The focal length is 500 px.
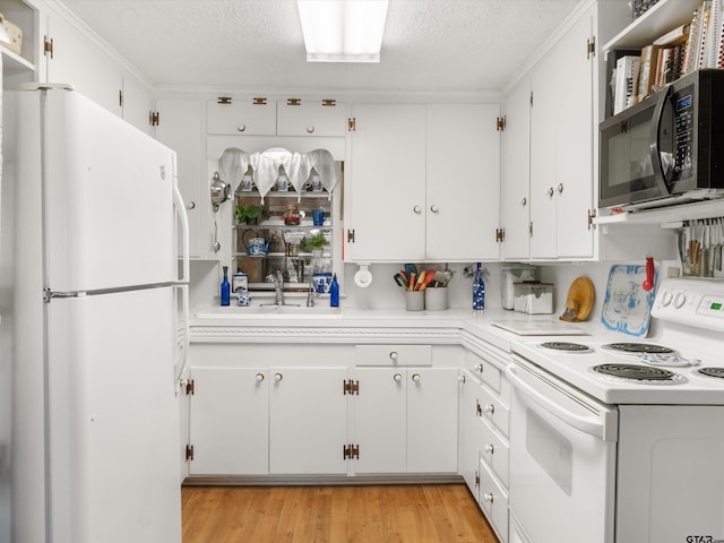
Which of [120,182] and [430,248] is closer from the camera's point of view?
[120,182]

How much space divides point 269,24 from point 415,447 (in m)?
2.25

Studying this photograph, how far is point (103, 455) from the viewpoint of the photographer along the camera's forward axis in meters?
1.35

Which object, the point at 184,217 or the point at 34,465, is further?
the point at 184,217

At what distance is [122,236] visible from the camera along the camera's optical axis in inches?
57.5

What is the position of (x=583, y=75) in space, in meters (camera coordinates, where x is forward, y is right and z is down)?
(2.01, 0.89, -0.79)

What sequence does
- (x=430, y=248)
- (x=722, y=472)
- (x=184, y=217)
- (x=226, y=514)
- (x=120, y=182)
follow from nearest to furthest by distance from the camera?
(x=722, y=472)
(x=120, y=182)
(x=184, y=217)
(x=226, y=514)
(x=430, y=248)

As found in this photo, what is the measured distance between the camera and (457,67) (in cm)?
270

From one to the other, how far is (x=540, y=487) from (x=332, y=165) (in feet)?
7.14

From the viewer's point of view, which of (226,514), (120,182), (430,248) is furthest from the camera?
(430,248)

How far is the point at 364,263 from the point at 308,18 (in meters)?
1.41

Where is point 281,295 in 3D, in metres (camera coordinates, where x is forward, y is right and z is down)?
(3.27, -0.53, 0.16)

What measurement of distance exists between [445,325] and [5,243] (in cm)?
206

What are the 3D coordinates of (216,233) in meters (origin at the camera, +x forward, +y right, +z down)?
(3.27, -0.95, -0.25)

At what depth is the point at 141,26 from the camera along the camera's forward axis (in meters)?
2.24

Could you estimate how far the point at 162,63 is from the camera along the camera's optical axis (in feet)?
8.73

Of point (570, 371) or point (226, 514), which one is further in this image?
point (226, 514)

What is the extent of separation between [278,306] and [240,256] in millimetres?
429

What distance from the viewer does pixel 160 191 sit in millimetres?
1749

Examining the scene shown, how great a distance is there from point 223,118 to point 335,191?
2.74ft

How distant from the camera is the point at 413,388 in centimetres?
274

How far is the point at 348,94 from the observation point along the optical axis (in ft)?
9.89

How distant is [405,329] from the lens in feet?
9.00
